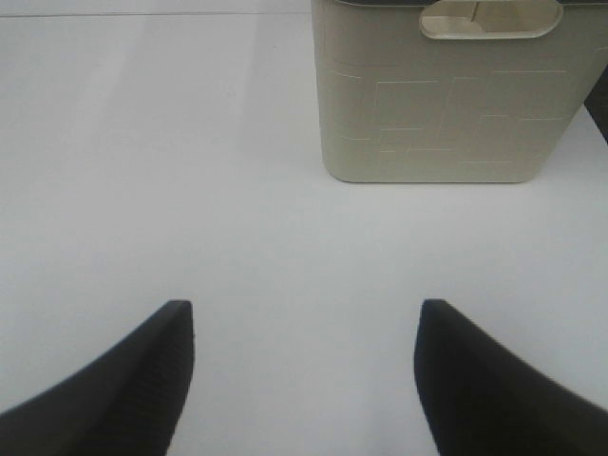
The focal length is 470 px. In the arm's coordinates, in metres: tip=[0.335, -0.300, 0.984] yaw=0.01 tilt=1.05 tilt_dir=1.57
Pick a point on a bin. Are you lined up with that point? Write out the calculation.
Bin: at (446, 104)
Spot straight below the gripper: below the picture
Gap right in the picture ≈ 0.111 m
Gap up in the picture ≈ 0.230 m
Picture right, in the arm's axes = (cos(yaw), sin(yaw)) = (cos(0.01), sin(0.01)) = (1.000, 0.010)
Picture up, in the arm's axes = (-sin(yaw), cos(yaw)) = (-0.010, 1.000)
Move = gap right × picture right + gap up × picture up = 0.111 × (1.000, 0.010) + 0.230 × (-0.010, 1.000) = (0.109, 0.231) m
Target = tip + move = (0.335, -0.300) + (0.109, 0.231) = (0.444, -0.069) m
Distance to move = √(0.109² + 0.231²) = 0.255 m
Lined up (within 0.02 m)? 0.255 ≥ 0.02, so no
